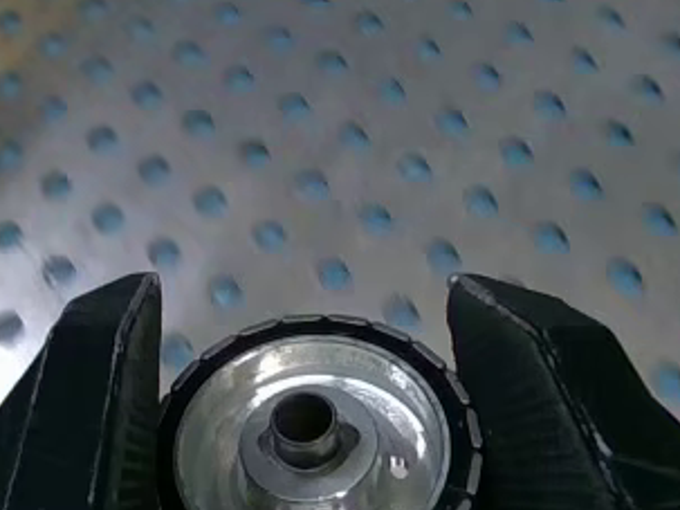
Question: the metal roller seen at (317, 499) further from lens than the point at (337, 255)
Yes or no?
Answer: no

